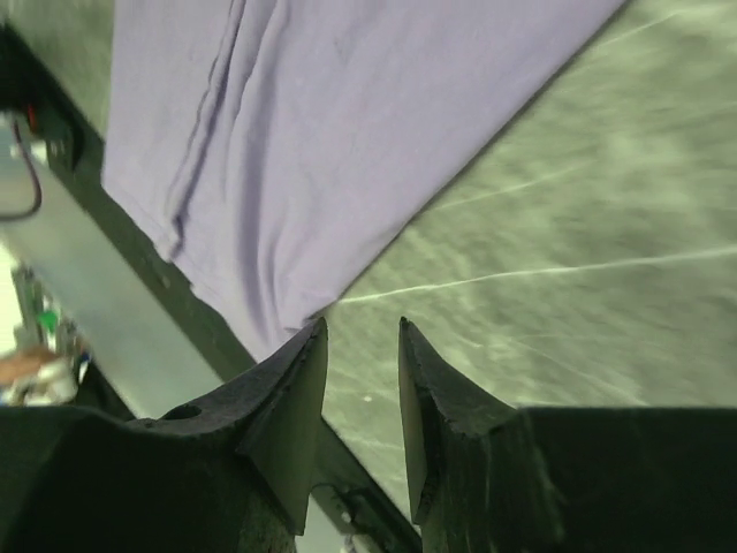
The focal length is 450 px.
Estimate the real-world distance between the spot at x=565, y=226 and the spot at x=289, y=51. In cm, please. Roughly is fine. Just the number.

16

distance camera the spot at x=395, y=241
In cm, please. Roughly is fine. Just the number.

24

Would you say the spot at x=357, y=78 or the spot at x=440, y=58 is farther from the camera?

spot at x=357, y=78

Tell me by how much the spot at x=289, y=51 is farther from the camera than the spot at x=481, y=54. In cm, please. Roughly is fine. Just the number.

5

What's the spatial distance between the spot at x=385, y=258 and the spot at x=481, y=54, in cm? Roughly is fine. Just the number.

12

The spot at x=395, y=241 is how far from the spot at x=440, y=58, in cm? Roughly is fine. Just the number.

9

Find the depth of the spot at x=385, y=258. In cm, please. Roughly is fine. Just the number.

26

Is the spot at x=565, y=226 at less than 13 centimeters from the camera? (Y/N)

N

